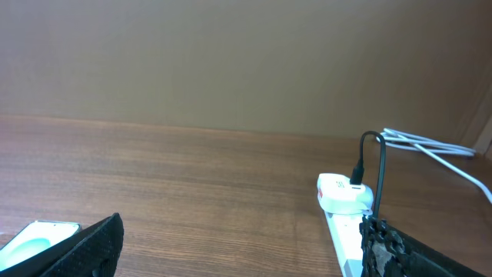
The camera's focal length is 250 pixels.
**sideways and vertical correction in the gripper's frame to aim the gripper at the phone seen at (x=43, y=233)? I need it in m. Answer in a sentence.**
Move the gripper 0.250 m left and 0.164 m down.

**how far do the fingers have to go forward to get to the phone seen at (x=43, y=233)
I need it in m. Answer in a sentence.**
It's 0.156 m.

